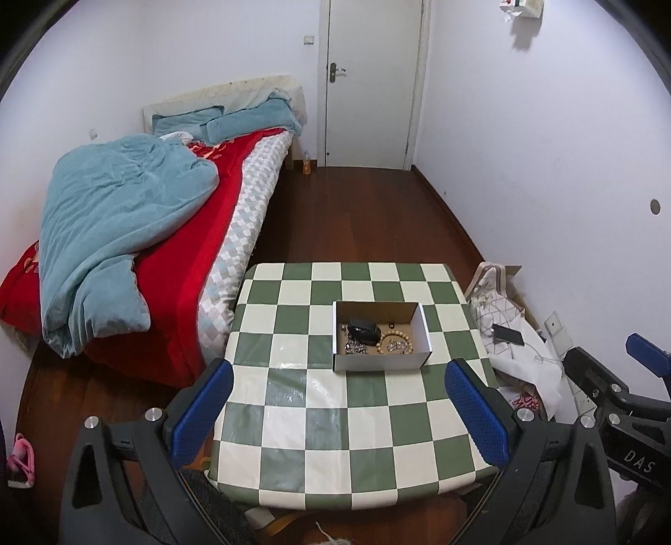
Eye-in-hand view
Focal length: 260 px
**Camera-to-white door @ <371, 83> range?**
It's about 1692 millimetres away.

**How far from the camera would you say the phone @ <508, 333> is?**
Depth: 807 millimetres.

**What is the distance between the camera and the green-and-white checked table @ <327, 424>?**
That's 398 millimetres.

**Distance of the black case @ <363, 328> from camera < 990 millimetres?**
yes

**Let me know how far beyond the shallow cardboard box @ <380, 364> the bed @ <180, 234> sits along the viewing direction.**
The gap is 216 millimetres.

